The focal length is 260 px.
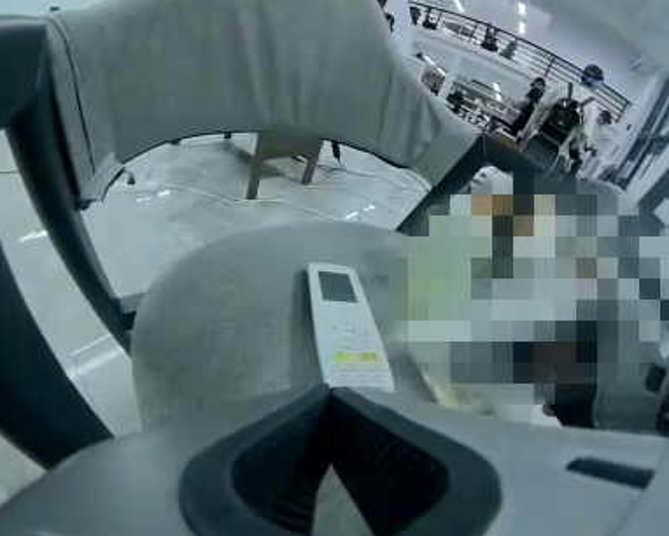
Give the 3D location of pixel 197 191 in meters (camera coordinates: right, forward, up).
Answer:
(-0.622, 1.097, 0.344)

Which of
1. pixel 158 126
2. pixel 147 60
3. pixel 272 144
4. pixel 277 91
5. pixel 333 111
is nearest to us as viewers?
pixel 147 60

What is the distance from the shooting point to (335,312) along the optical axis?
22.0 centimetres

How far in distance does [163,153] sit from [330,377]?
63.57 inches

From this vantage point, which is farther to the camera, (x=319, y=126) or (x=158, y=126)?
(x=319, y=126)

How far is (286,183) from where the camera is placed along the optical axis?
4.622 ft

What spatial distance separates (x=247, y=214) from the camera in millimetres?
1094

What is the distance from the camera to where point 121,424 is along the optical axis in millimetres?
419

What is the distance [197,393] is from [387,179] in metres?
2.060

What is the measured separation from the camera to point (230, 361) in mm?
178

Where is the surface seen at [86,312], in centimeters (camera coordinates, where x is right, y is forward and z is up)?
(-65.5, 54.7, -12.3)

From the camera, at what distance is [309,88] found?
0.324 m

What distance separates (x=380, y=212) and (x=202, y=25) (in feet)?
4.583

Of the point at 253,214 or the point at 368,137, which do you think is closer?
the point at 368,137

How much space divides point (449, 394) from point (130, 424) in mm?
611

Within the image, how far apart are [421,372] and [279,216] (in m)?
1.049

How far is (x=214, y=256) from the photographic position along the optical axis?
0.848ft

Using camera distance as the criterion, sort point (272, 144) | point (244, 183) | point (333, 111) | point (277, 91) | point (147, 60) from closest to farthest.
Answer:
point (147, 60) → point (277, 91) → point (333, 111) → point (272, 144) → point (244, 183)

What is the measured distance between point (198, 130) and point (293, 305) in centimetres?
21.6

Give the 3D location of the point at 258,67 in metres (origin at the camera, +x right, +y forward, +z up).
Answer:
(-0.091, 0.267, 0.242)

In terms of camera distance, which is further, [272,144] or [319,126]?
[272,144]

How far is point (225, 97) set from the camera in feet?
0.843

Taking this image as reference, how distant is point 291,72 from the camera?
0.977ft
